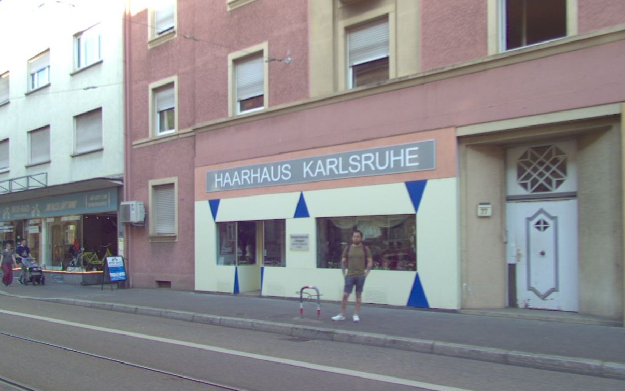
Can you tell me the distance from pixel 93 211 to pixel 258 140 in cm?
850

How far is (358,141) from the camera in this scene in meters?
12.4

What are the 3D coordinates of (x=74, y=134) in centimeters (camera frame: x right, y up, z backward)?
(-955, 242, -2008)

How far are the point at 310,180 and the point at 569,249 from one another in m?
5.76

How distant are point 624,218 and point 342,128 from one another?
5922 mm

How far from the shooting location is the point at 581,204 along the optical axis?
10.3m

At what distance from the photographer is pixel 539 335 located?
850 cm

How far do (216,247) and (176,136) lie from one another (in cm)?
398

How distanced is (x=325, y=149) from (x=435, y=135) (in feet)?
8.95

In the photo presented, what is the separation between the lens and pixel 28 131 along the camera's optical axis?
22269 millimetres

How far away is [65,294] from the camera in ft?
56.6

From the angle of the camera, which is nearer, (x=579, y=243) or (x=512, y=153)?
(x=579, y=243)

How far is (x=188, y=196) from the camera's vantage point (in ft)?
52.2

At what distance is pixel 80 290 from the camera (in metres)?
18.6

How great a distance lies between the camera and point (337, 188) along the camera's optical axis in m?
12.6

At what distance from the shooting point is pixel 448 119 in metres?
11.2

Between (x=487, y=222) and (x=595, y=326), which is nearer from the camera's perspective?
(x=595, y=326)

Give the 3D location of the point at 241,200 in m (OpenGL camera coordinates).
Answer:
(-2.00, -0.14, -14.33)

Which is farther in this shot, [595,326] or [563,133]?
[563,133]

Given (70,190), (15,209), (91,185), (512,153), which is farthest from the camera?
(15,209)

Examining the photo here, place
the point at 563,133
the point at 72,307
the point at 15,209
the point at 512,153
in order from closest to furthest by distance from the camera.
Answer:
the point at 563,133 < the point at 512,153 < the point at 72,307 < the point at 15,209

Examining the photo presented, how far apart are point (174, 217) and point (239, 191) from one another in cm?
326

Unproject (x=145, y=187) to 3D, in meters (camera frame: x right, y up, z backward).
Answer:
(-5.72, 0.26, -17.22)
